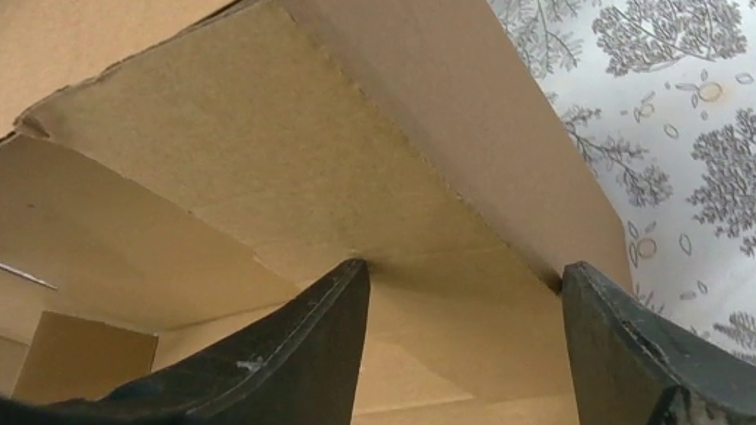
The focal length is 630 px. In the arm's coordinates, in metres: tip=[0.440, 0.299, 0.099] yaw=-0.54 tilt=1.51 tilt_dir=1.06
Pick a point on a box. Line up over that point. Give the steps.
Box: at (231, 106)
Where the gripper would land: (463, 275)
Gap right in the picture ≈ -0.004 m
Gap up in the picture ≈ -0.003 m
Picture right, in the arm's axes = (cos(yaw), sin(yaw)) = (cos(-0.54), sin(-0.54)) = (0.858, -0.514)
Picture up, in the arm's axes = (-sin(yaw), cos(yaw)) = (0.514, 0.858)
Move = gap right · picture right + gap up · picture up = -0.004 · (0.858, -0.514) + (-0.003) · (0.514, 0.858) = (-0.005, -0.001) m
Target = tip + move = (0.440, 0.299) + (-0.005, -0.001) = (0.435, 0.298) m
Length of the move = √((-0.005)² + (-0.001)²) = 0.005 m
Lined up to begin with (within 0.02 m)? 0.005 < 0.02, so yes
